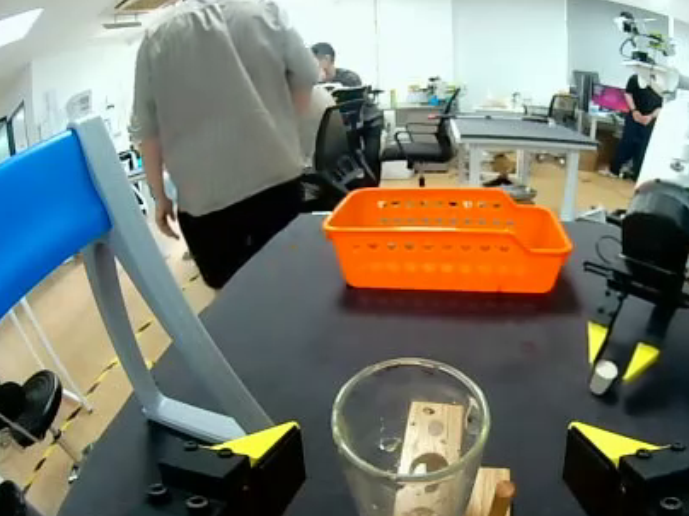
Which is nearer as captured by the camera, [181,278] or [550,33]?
[181,278]

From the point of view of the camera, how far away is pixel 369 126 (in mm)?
2462

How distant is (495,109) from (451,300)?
11.155ft

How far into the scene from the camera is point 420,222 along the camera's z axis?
1.721 feet

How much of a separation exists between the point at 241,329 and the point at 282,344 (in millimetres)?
70

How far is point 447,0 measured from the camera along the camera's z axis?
12.760ft

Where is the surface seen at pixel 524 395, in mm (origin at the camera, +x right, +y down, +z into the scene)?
(152, 120, 268)

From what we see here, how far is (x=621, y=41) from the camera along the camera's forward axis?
3321 millimetres

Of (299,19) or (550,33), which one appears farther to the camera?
(299,19)

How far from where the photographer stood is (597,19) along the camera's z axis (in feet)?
10.867

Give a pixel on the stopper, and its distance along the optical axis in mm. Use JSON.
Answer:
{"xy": [601, 377], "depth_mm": 237}

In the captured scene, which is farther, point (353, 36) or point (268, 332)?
point (353, 36)

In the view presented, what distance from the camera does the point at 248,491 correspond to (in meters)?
0.072

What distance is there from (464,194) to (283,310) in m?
0.296

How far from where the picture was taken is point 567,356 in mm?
294

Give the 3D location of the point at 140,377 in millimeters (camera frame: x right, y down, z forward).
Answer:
(-195, 100, 285)

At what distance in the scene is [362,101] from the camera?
219.5cm

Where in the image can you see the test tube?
[410, 501]

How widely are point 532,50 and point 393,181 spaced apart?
2.973m
